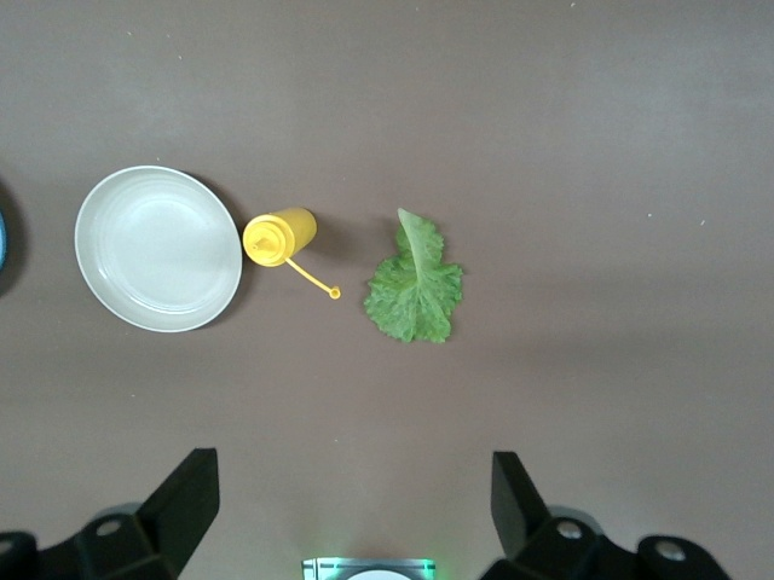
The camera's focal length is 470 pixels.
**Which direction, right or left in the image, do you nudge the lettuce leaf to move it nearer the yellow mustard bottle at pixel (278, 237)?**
Left

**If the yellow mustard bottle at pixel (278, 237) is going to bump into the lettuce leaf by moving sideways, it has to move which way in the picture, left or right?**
Right

